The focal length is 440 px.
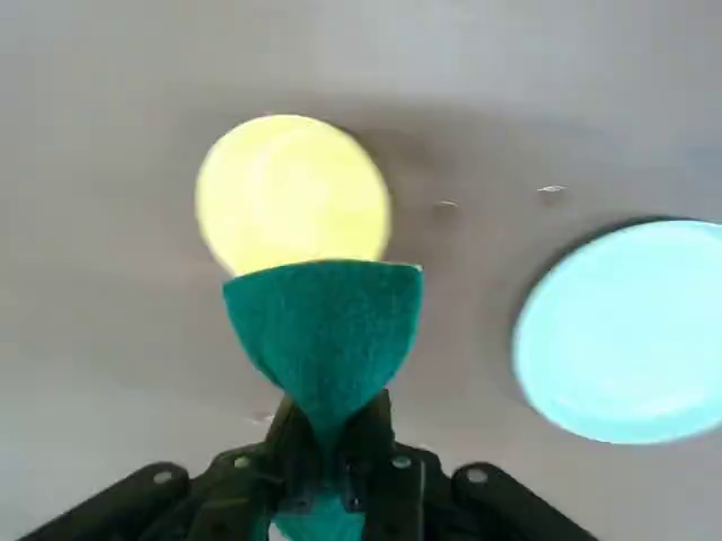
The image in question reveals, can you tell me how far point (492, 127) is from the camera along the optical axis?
280mm

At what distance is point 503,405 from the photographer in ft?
1.19

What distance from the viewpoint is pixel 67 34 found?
0.29 m

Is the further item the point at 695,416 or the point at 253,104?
the point at 695,416

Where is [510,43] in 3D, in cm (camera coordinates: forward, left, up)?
(26.0, -8.8, 13.9)

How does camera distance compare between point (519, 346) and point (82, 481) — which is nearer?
point (519, 346)

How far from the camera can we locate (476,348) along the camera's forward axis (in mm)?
345

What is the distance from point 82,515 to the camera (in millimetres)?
82

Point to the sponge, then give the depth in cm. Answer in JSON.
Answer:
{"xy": [324, 334], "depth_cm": 13.2}

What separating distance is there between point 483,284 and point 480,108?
123 millimetres

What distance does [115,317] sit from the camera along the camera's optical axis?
0.38 m

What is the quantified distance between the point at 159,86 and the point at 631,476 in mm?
488

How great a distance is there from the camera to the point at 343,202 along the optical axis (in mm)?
302

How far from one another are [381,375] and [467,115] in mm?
207

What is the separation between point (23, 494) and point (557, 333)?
592mm

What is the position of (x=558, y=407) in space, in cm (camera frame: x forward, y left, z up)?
(34.5, -15.5, -10.5)

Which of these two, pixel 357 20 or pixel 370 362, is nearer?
pixel 370 362

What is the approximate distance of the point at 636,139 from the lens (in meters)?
0.27
